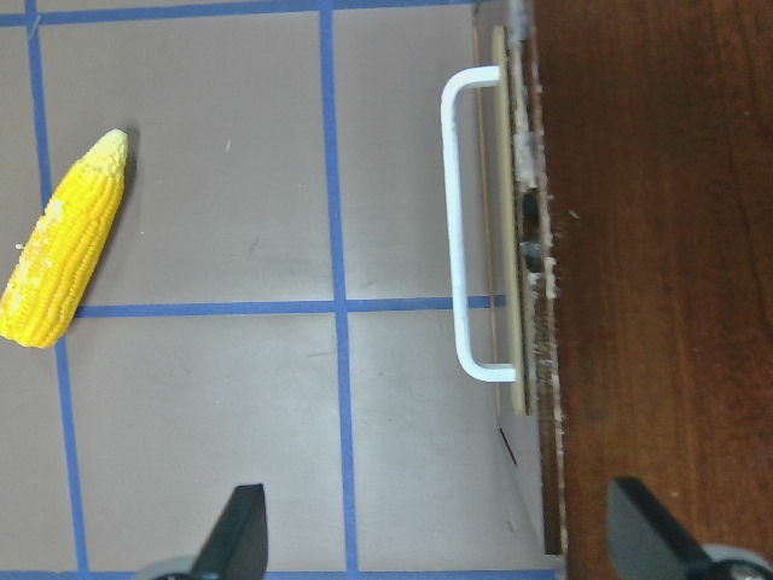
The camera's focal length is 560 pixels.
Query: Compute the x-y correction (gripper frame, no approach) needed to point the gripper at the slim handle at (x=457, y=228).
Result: right by 2.3 cm; up by 7.5 cm
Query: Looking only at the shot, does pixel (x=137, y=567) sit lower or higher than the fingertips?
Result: lower
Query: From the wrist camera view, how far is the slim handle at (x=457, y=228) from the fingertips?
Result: 17.2 cm
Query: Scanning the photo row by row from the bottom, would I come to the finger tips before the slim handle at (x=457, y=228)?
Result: yes
